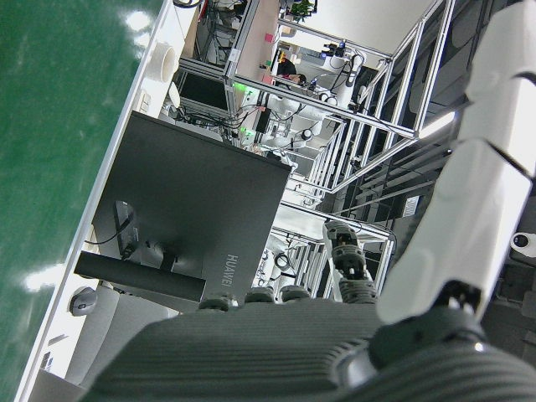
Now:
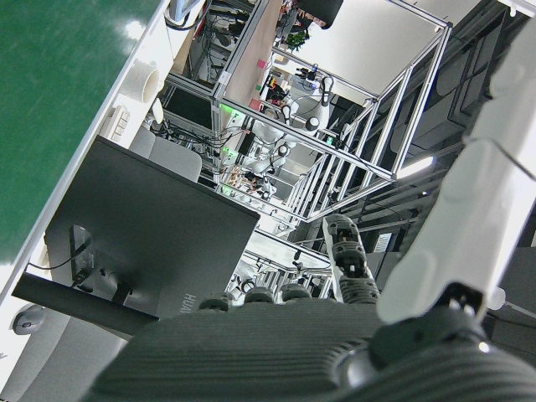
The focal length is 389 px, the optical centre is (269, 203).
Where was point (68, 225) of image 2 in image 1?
[111, 201]
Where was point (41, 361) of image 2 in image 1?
[96, 345]
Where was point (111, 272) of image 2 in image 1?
[156, 243]
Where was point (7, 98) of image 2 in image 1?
[77, 40]
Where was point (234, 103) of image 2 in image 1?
[247, 79]
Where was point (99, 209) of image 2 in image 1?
[138, 182]
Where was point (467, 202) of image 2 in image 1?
moved
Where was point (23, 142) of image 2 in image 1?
[90, 85]
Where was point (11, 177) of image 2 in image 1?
[83, 118]
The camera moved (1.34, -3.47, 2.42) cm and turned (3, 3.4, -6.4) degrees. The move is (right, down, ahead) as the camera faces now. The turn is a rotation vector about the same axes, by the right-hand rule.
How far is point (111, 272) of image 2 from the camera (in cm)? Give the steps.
In image 1: (156, 243)
Lens distortion: small
Without the rotation = (156, 243) rotated by (-3, -3.4, 6.4) degrees = (125, 250)
Parallax in y = 250 - 272 = -22 px
Pixels from centre = 250 - 203 = 47 px
Depth = (focal length · move down - pixels from centre · move ahead) / parallax = (389 · (-3.47) - 47 · 2.42) / (-22) = (-1349.83 - 113.74) / (-22) = -1463.57 / (-22) = 66.5 cm
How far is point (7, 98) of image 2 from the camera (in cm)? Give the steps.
In image 1: (77, 40)
Lens distortion: small
Without the rotation = (77, 40) rotated by (-3, -3.4, 6.4) degrees = (71, 37)
Parallax in x = 71 - 7 = 64 px
Pixels from centre = 71 - 269 = -198 px
Depth = (focal length · move right - pixels from centre · move ahead) / parallax = (389 · 1.34 - (-198) · 2.42) / 64 = (521.26 - (-479.16)) / 64 = 1000.42 / 64 = 15.6 cm
